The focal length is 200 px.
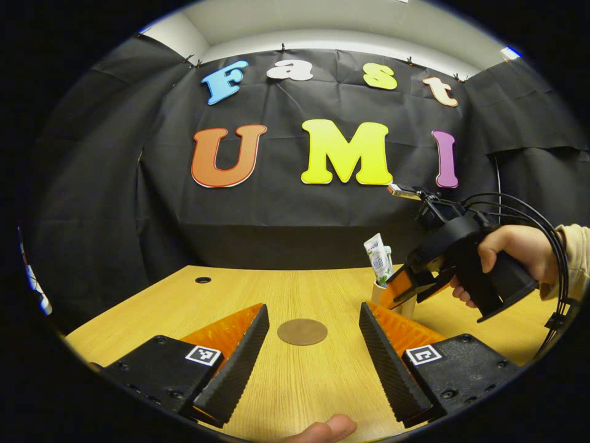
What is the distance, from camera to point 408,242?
0.652 metres

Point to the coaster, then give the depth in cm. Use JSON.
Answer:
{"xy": [301, 332], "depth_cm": 28.6}

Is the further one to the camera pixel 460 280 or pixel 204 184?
pixel 204 184

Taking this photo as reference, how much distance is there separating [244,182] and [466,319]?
0.770 meters

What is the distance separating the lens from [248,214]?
65.0 centimetres

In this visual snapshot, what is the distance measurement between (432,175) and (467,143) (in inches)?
14.07

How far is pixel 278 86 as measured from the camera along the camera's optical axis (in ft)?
2.213

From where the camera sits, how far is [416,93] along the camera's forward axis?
650mm

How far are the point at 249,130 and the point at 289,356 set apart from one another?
30.75 inches

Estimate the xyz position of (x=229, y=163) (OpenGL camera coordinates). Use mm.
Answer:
(-240, 234, -658)

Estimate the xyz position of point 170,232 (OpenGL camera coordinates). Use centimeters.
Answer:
(-46.8, -4.5, -62.9)

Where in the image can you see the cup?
(379, 294)

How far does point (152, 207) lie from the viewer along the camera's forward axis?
592mm

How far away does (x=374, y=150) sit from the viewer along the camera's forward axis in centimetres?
65.6

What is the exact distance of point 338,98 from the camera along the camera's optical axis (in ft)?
2.190

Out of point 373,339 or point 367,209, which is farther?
point 367,209

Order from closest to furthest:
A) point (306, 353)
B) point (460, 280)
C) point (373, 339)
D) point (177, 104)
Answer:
point (373, 339)
point (460, 280)
point (306, 353)
point (177, 104)

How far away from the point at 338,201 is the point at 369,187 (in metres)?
0.133

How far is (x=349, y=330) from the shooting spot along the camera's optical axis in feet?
0.935
